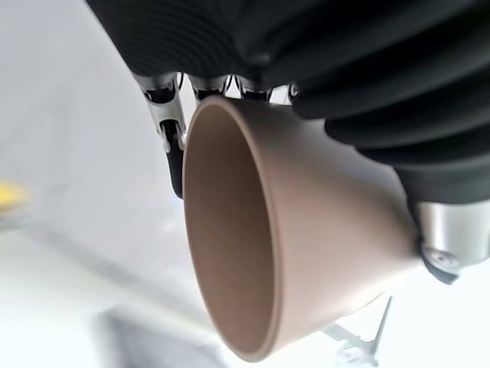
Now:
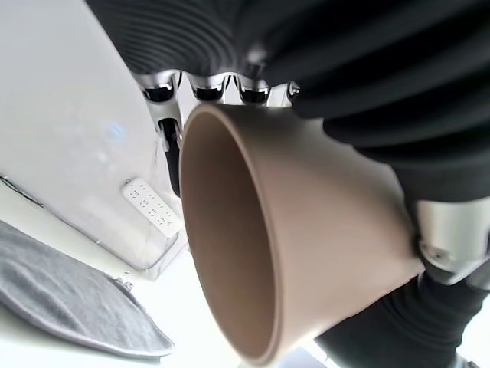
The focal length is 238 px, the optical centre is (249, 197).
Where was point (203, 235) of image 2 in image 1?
moved
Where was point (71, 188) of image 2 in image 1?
[159, 268]
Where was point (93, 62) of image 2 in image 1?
[158, 160]
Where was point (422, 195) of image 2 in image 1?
on the gripper
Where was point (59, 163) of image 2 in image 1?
[147, 249]
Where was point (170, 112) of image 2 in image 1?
on the gripper
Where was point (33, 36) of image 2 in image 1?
[112, 154]
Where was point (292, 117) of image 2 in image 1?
on the gripper
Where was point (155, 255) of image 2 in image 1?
hidden
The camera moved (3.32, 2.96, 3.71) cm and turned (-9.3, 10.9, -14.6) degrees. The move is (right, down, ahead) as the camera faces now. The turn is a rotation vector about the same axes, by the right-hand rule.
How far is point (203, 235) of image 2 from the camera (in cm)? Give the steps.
In image 1: it moved, so can't triangulate
Depth by eye ≈ 14.2 cm
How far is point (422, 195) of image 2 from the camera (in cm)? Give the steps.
In image 1: it moves with the camera, so can't triangulate
Depth by eye ≈ 6.5 cm
